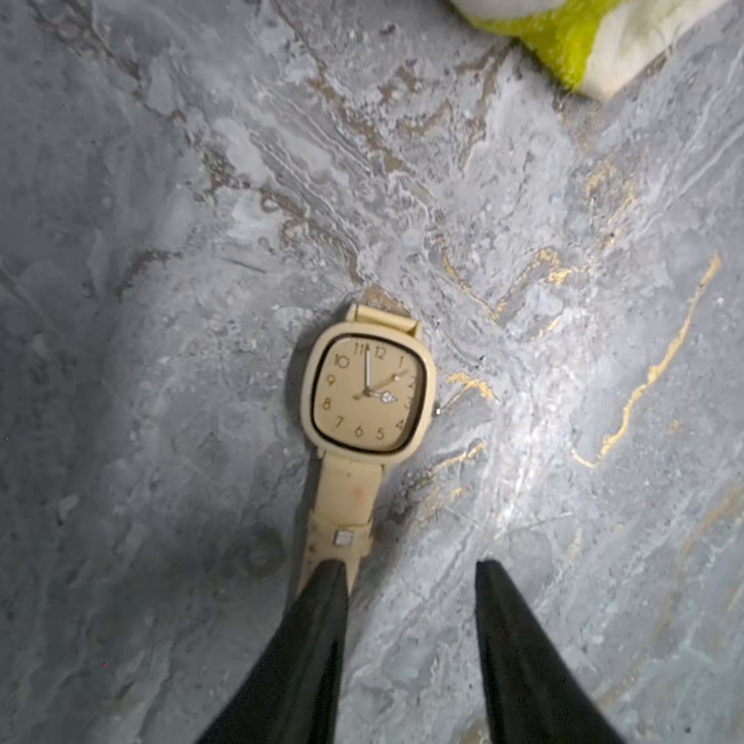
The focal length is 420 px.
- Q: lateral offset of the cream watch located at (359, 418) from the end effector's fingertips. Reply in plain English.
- The left/right displacement of the cream watch located at (359, 418) relative to the tool tip is 1.5 cm left.
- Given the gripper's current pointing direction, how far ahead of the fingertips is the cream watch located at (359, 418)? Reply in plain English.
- Looking down the gripper's axis, the fingertips are behind the cream watch located at (359, 418) by 2.9 cm.
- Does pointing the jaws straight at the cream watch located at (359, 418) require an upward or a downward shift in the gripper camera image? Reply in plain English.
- For the jaws to point directly at the cream watch located at (359, 418), the camera frame direction is up.
